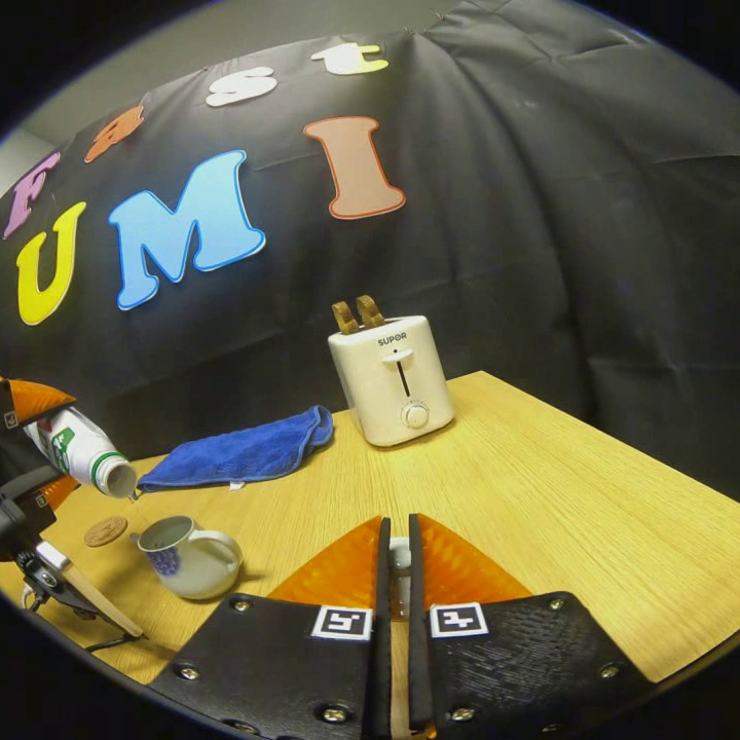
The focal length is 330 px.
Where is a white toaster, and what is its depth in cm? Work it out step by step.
Pixel: (384, 356)
Edge pixels: (346, 395), (440, 366)
Apparent size = sqrt((440 - 346)^2 + (395 - 366)^2) = 98 px
Actual size ≈ 12.8 cm
Distance = focal length * actual size / apparent size = 330 * 12.8 / 98 = 43.1 cm
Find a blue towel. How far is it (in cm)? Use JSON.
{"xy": [257, 453], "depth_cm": 43.9}
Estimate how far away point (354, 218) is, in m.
0.609
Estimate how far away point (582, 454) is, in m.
0.257
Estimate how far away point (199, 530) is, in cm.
19.5
